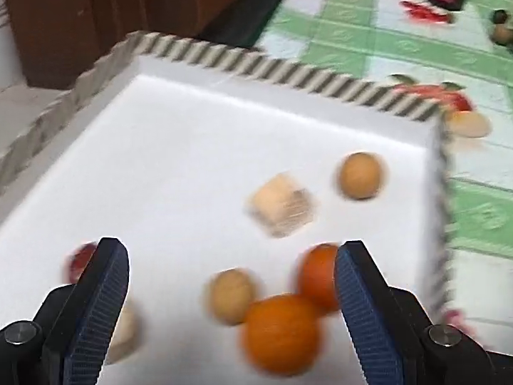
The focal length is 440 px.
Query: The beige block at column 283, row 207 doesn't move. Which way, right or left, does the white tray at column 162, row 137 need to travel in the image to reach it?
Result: right
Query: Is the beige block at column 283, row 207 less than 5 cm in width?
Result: Yes.
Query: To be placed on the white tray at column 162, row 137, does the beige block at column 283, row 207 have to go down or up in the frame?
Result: up
